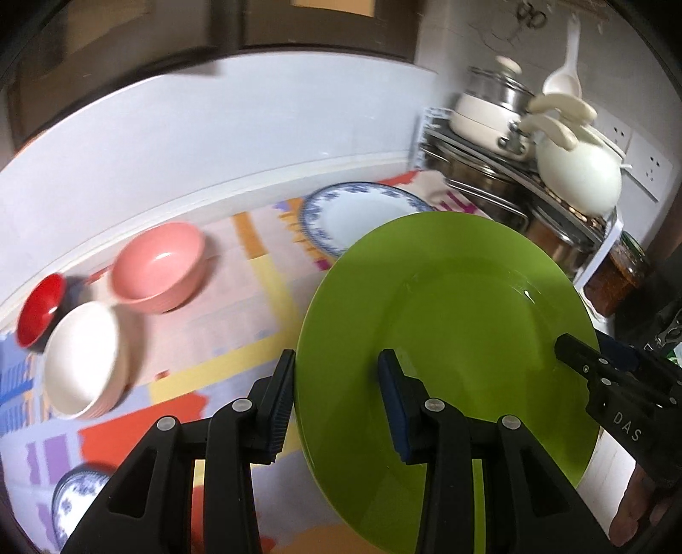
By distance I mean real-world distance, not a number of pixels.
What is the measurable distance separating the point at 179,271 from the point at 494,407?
330 millimetres

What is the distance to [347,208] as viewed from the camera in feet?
1.264

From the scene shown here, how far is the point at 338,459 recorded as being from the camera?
0.085 m

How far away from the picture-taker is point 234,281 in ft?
0.928

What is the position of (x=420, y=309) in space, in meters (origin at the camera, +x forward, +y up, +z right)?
(0.142, -0.011, 0.046)

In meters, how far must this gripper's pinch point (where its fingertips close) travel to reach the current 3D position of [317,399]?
0.034

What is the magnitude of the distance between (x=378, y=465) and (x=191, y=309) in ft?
0.807

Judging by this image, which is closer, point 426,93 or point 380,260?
point 380,260

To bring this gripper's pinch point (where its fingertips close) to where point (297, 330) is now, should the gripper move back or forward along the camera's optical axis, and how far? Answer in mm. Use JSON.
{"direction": "forward", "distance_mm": 119}

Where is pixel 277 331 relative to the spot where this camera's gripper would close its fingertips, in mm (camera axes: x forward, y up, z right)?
(116, -5, -58)

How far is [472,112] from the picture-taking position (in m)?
0.312

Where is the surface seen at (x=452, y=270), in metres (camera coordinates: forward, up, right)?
(0.157, 0.012, 0.074)

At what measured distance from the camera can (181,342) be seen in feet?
0.743

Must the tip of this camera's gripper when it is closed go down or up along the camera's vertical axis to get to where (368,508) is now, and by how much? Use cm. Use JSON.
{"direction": "down", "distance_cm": 4.8}

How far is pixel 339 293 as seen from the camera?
5.07 inches

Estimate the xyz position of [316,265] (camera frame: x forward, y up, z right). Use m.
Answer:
(0.307, 0.028, -0.025)

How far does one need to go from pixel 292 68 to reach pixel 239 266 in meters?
0.274

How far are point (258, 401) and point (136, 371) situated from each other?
218 millimetres

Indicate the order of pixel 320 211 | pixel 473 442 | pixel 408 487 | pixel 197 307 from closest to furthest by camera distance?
pixel 473 442
pixel 408 487
pixel 197 307
pixel 320 211

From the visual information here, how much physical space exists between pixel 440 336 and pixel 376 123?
15.63 inches

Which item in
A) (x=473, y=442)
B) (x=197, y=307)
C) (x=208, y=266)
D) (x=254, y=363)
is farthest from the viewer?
(x=208, y=266)

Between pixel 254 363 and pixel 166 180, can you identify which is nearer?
pixel 254 363

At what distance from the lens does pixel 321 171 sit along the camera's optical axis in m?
0.389

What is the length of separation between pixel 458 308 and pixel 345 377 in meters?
0.083

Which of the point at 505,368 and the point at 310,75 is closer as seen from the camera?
the point at 505,368

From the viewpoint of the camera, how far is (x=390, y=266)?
146 mm

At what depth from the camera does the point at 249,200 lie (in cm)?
35.0
